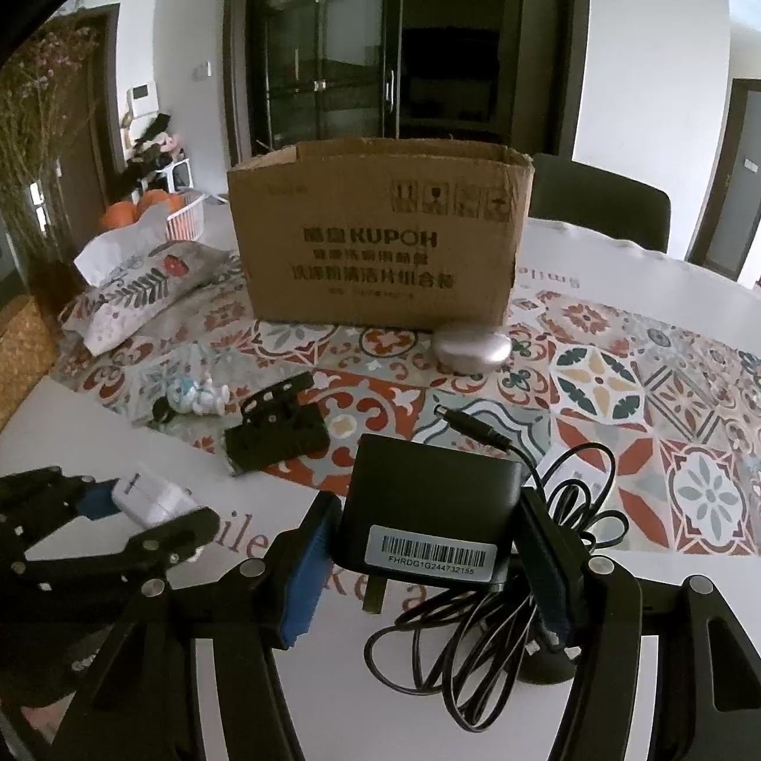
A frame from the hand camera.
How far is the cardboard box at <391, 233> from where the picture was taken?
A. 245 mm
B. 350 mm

A

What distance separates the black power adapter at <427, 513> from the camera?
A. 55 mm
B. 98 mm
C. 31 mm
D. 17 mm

B

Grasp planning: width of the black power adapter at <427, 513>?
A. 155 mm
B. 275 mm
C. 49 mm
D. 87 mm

C

